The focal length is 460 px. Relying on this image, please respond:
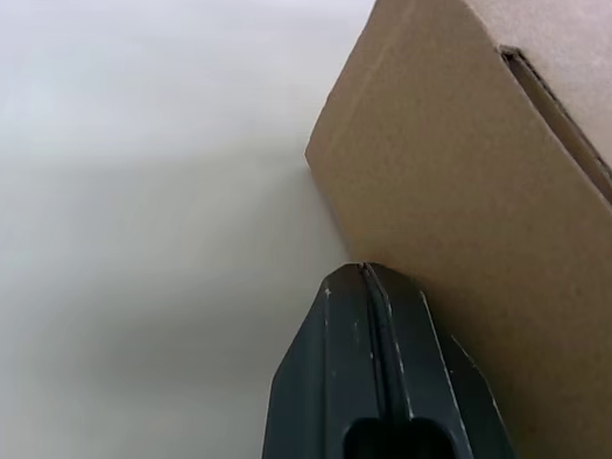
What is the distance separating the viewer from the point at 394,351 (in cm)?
6.3

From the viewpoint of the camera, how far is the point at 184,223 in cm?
10.2

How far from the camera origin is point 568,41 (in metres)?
0.071

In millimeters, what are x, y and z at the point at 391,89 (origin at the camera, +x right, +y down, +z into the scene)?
(15, -25, 81)

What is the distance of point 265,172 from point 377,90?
0.127 ft

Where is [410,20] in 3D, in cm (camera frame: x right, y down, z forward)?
(1.7, -3.4, 7.5)

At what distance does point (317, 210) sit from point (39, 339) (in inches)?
2.49

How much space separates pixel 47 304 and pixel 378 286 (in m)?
0.061

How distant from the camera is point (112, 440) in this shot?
0.076m

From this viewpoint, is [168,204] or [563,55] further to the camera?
[168,204]

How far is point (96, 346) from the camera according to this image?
0.277ft

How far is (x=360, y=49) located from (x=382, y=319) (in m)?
0.051

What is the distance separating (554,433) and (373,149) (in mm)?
57

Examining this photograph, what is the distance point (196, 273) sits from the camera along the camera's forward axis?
0.316 feet

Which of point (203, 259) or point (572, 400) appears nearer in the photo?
point (572, 400)

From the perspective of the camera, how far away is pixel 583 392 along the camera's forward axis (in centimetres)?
5.9

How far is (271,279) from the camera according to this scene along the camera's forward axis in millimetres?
99

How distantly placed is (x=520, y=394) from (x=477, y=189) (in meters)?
0.032

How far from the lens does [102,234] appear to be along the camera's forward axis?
97 millimetres

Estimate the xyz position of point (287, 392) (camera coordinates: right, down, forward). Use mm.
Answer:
(-2, 21, 60)

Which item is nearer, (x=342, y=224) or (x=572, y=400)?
(x=572, y=400)
